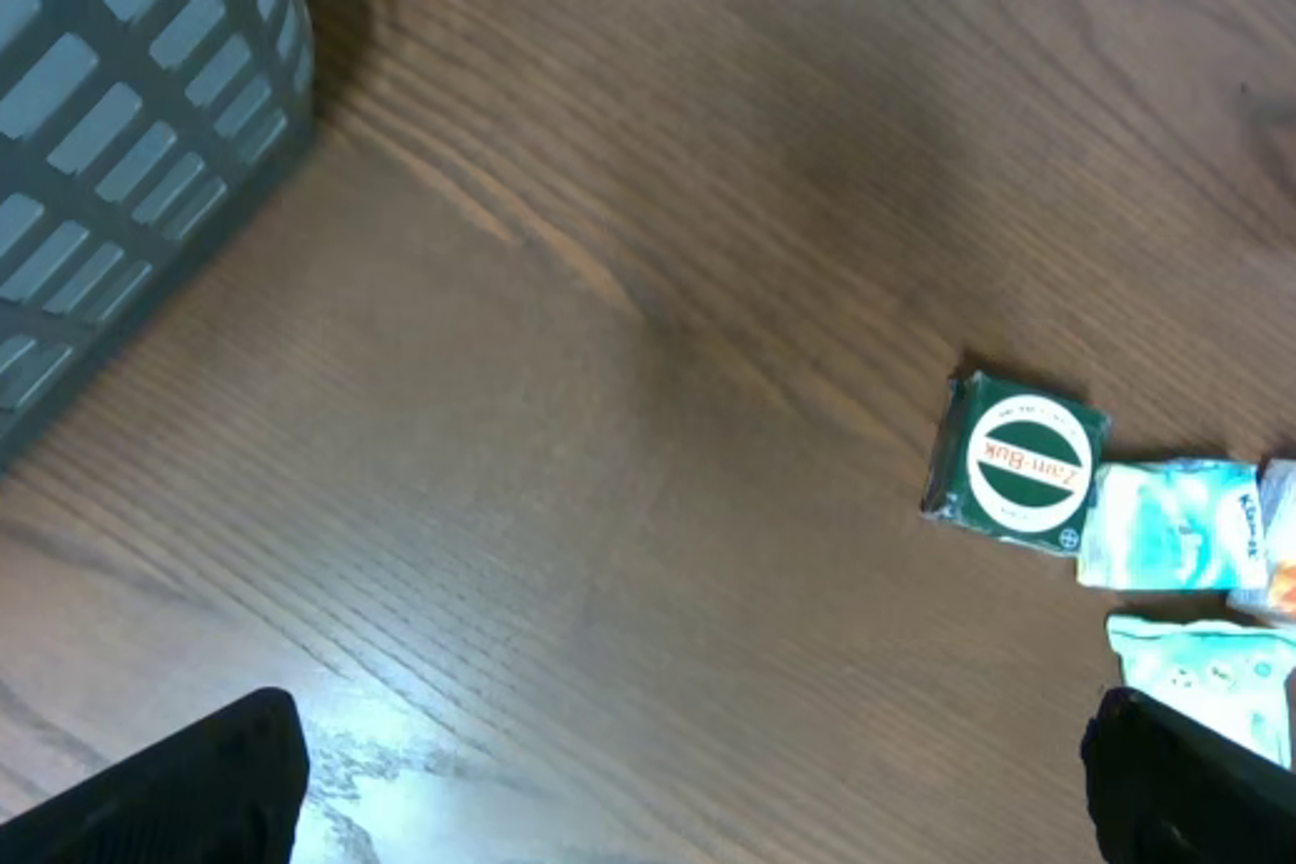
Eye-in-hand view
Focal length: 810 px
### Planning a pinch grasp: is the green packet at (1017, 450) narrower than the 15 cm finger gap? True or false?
True

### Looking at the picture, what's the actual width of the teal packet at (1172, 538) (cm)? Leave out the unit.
5.3

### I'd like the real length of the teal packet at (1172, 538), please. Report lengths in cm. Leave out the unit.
7.6

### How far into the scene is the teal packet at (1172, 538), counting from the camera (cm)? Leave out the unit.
33.2

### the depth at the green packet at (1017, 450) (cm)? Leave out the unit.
33.0

